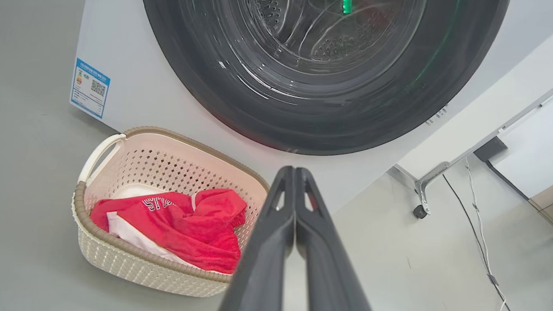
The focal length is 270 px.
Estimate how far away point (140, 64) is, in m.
0.41
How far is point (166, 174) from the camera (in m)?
0.45
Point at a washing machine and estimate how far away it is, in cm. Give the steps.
Pixel: (300, 48)
Opposite edges: (73, 72), (507, 72)
Size in the image = 507 - 73 = 434 px
Real size ≈ 64.9 cm
Distance from the camera = focal length × real size / size in the image = 270 × 64.9 / 434 = 40.4 cm
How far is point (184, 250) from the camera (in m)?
0.35
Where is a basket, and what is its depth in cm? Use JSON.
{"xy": [157, 162], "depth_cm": 44.0}
